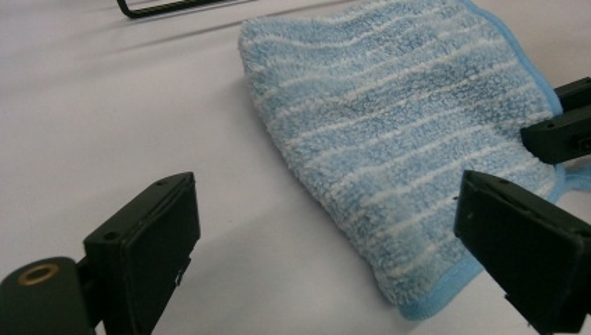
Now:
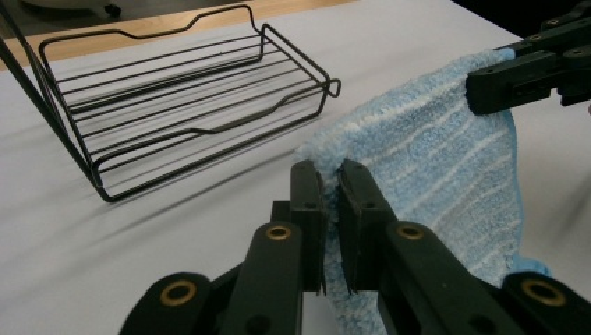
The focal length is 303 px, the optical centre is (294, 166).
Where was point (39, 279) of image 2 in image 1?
[50, 74]
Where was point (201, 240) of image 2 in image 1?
[226, 68]
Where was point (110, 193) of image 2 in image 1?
[130, 10]
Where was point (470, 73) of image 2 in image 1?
moved
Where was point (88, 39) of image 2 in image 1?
out of view
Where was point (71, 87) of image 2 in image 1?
out of view
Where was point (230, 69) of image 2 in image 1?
out of view
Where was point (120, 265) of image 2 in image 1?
[136, 76]
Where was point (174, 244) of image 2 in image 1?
[197, 67]
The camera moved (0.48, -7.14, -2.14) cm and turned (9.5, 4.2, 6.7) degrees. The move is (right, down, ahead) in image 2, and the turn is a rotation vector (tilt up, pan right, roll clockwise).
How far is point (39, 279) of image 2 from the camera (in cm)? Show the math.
In image 1: (50, 74)
Lens distortion: small
Corrected for the turn = (50, 74) rotated by (-9.5, -4.2, -6.7) degrees = (12, 153)
Parallax in y = 153 - 279 = -126 px
Pixels from centre = 153 - 166 = -13 px
Depth = (focal length × move down - pixels from centre × move ahead) / parallax = (303 × (-7.14) - (-13) × (-2.14)) / (-126) = (-2163.42 - 27.82) / (-126) = -2191.24 / (-126) = 17.4 cm
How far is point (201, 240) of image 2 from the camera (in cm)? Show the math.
In image 1: (226, 68)
Lens distortion: small
Corrected for the turn = (226, 68) rotated by (-9.5, -4.2, -6.7) degrees = (197, 129)
Parallax in y = 129 - 240 = -111 px
Pixels from centre = 129 - 166 = -37 px
Depth = (focal length × move down - pixels from centre × move ahead) / parallax = (303 × (-7.14) - (-37) × (-2.14)) / (-111) = (-2163.42 - 79.18) / (-111) = -2242.6 / (-111) = 20.2 cm
